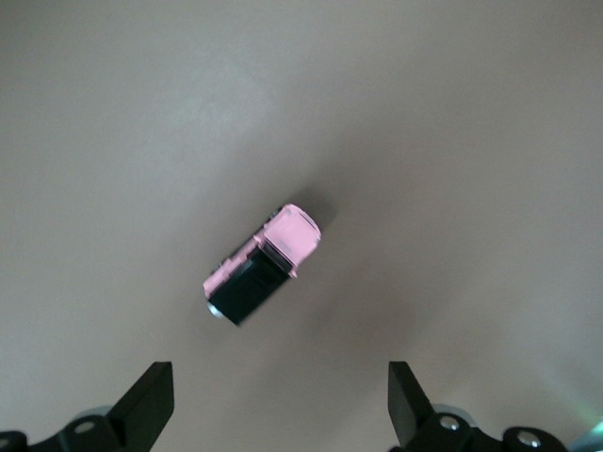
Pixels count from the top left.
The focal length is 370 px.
**Relative to where the hand is now, is the jeep seen at (265, 265) left or right?**
left

**How far does the hand need to go straight ahead to be even with the jeep seen at (265, 265) (inches)? Leave out the unit.**
7.0

**To aim the TCP right at the jeep seen at (265, 265), is that up or down in the image?**
up

